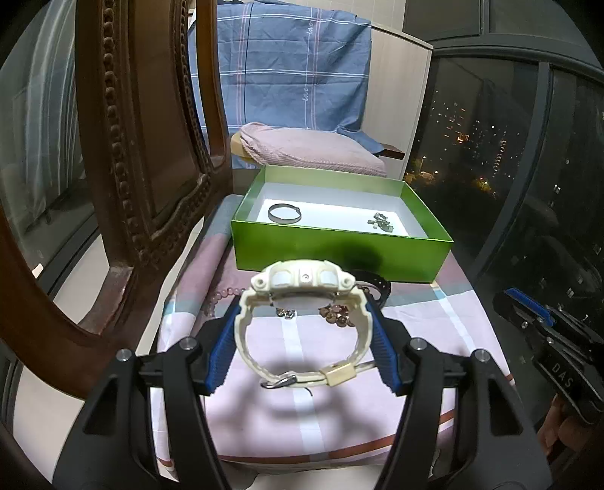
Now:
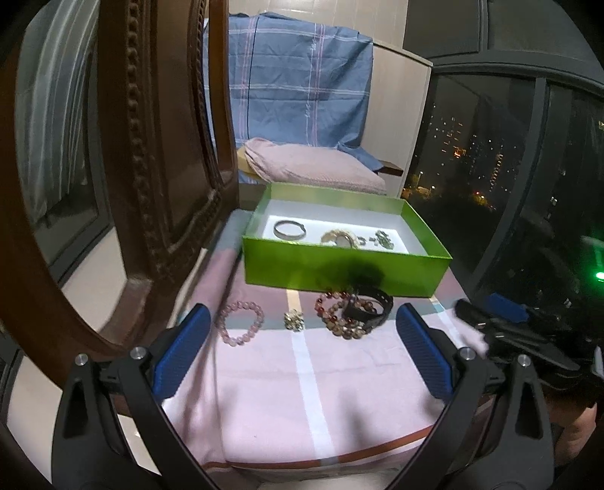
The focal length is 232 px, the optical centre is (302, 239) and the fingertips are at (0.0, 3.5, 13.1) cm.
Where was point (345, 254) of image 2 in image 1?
[342, 237]
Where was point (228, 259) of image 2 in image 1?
[218, 245]
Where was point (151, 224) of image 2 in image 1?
[132, 210]
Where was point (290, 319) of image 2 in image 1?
[282, 306]
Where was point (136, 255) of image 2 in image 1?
[116, 242]
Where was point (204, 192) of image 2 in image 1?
[192, 177]
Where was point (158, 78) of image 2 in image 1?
[137, 65]
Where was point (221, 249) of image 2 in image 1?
[211, 234]
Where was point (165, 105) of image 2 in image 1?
[146, 91]
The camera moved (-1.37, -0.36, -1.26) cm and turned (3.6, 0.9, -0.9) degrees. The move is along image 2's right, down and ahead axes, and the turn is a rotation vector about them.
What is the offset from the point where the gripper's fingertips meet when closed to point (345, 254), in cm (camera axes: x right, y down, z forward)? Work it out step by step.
Same point in image 1: (342, 237)
Lens distortion: small
With the camera's turn undone = (342, 237) rotated by (-3.6, -0.9, 0.9) degrees = (338, 252)
Shift in x = 338 − 345 = -7 px, too small to triangulate
Estimated depth ≈ 26.3 cm
Right of the camera = (x − centre x) × depth ÷ focal length = (345 − 302) × 26.3 ÷ 232 = 4.9 cm
Down from the camera = (y − centre y) × depth ÷ focal length = (254 − 239) × 26.3 ÷ 232 = 1.7 cm
From the fingertips = (right, down, depth) − fingertips = (4.9, 1.7, 26.3) − (0.0, 3.5, 13.1) = (4.9, -1.8, 13.2) cm
Between the fingers? no
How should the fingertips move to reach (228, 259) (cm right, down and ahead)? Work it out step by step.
Same point in image 1: (218, 245)
Lens distortion: small
With the camera's turn undone = (218, 245) rotated by (-3.6, -0.9, 0.9) degrees = (213, 258)
Shift in x = 213 − 228 = -15 px
Pixels from centre = 213 − 302 = -89 px
Depth = (focal length × move right − pixels from centre × move ahead) ÷ shift = (232 × (-1.37) − (-89) × (-1.26)) ÷ (-15) = (-317.84 − 112.14) ÷ (-15) = -429.98 ÷ (-15) = 28.7 cm
Right of the camera ≈ -9.5 cm
Down from the camera ≈ 2.7 cm
From the fingertips = (right, down, depth) − fingertips = (-9.5, 2.7, 28.7) − (0.0, 3.5, 13.1) = (-9.5, -0.8, 15.6) cm
Between the fingers? no
